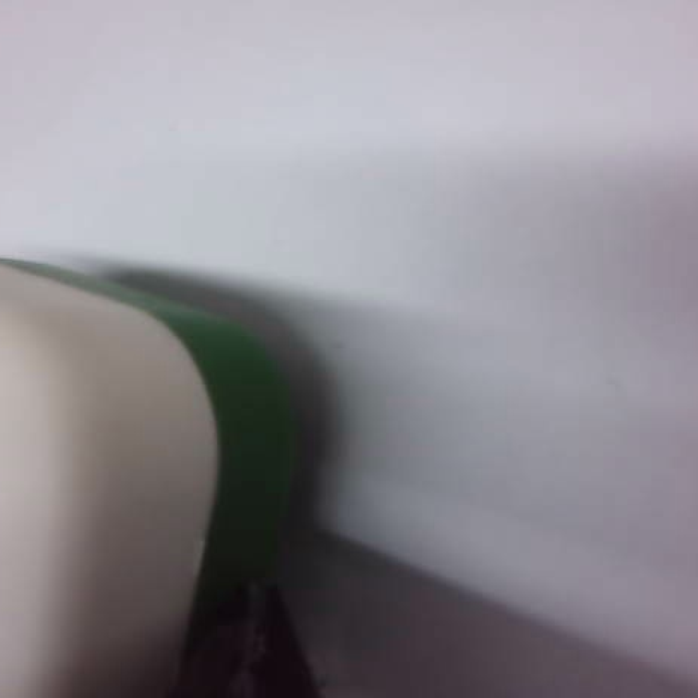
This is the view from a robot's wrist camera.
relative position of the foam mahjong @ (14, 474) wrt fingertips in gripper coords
The arm brings its fingertips to the foam mahjong @ (14, 474) by translating the gripper 2.5 centimeters to the left, 2.9 centimeters up and 0.7 centimeters back.
